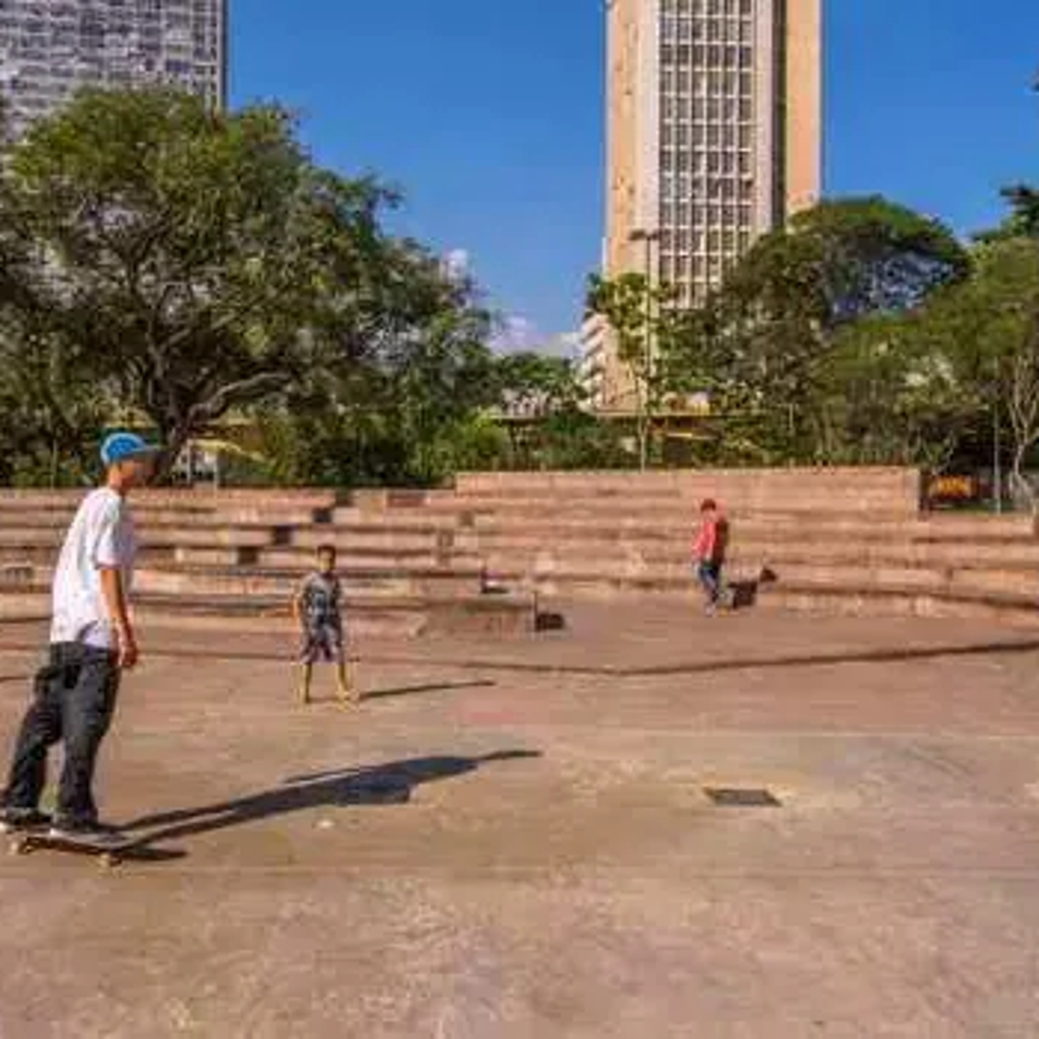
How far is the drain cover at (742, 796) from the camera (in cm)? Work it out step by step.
Opposite edges: (705, 796), (779, 799)
Actual span ~ 35.8 cm
Apparent span = sqrt((779 - 705)**2 + (799 - 796)**2) = 74 px
Focal length ~ 1450 px
Distance from the camera = focal length * actual span / apparent span = 1450 * 35.8 / 74 = 701.5 cm
